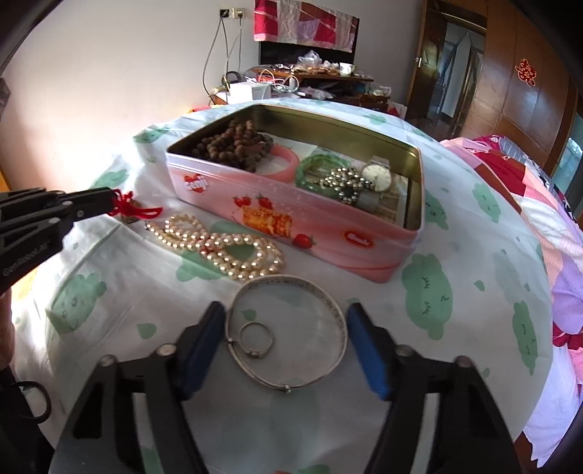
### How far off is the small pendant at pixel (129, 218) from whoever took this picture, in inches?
Seen from the camera, the small pendant at pixel (129, 218) lies at a depth of 6.1 in.

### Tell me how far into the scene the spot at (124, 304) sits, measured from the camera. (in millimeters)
Looking through the camera, the spot at (124, 304) is about 110 mm away.

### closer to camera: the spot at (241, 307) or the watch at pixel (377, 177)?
Of the spot at (241, 307) and the watch at pixel (377, 177), nearest the camera position is the spot at (241, 307).

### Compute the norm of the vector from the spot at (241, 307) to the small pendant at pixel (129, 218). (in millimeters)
The straight-line distance between the spot at (241, 307) and the small pendant at pixel (129, 218) is 127 mm.

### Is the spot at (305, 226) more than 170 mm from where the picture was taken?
no

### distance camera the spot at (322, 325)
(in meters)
The spot at (322, 325) appears at a camera distance of 0.117 m.

